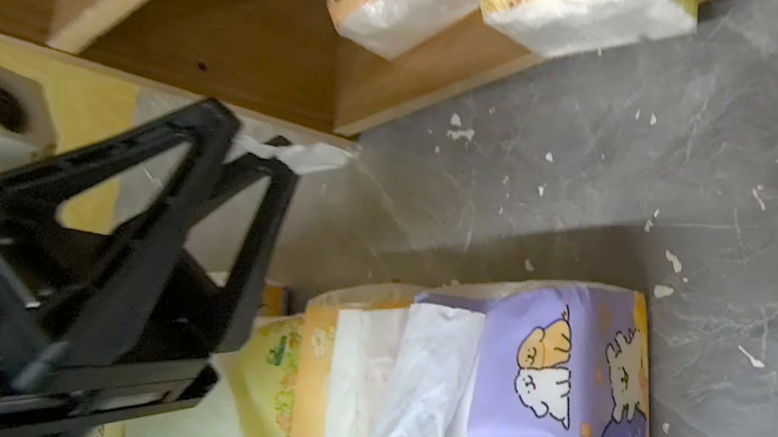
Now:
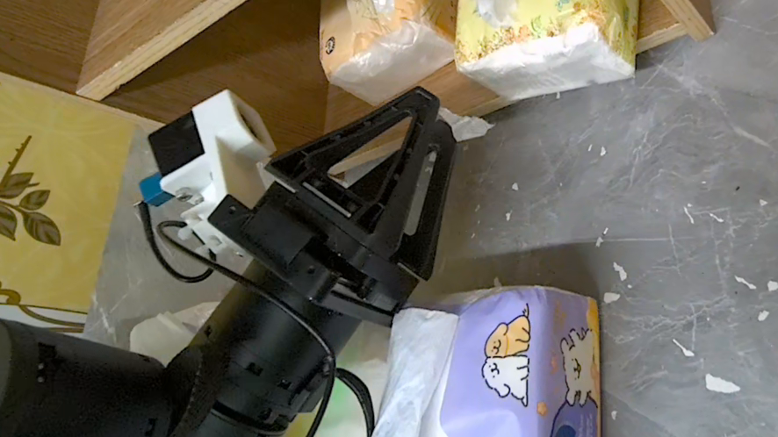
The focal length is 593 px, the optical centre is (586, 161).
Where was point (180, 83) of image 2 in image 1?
[170, 34]
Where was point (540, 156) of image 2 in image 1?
[578, 123]
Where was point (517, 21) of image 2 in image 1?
out of view
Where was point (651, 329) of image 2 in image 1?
[712, 332]
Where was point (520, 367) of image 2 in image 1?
[560, 381]
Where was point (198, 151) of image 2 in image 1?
moved
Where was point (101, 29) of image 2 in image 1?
out of view
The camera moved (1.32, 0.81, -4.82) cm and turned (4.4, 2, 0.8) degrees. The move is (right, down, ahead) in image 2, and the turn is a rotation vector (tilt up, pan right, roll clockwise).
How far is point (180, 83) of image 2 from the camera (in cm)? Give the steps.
Match in image 1: (170, 34)
Lens distortion: small, but non-square pixels can throw off triangulation
Depth ~ 37.1 cm
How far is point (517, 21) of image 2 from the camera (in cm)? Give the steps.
Match in image 1: out of view, so can't triangulate
Depth ~ 29.5 cm
